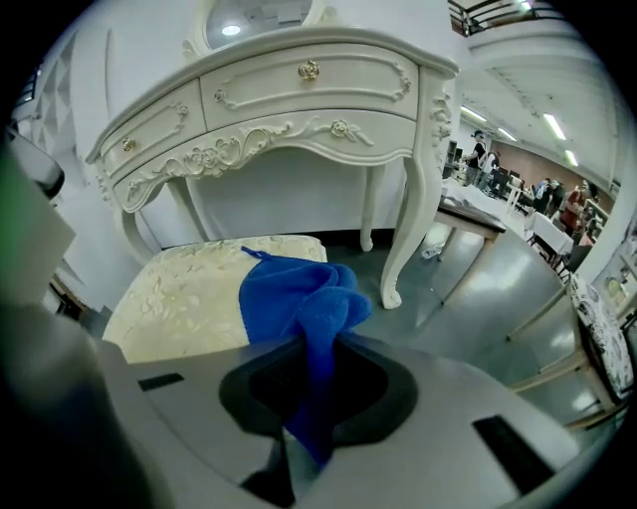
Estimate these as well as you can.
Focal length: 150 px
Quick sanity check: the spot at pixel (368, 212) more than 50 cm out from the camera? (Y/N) Y
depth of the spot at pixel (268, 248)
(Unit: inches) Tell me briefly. In camera coordinates, the spot at pixel (268, 248) has a depth of 8.0 in.
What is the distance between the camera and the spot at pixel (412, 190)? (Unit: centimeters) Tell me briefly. Relative to the camera, the spot at pixel (412, 190) sits at a depth of 30.1 cm.
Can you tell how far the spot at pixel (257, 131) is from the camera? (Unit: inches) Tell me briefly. The distance from the camera to the spot at pixel (257, 131) is 8.0 in.
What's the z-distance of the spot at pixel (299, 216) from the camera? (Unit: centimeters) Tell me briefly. The range from the camera to the spot at pixel (299, 216) is 77.8 cm.
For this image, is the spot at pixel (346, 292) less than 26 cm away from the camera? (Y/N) Y
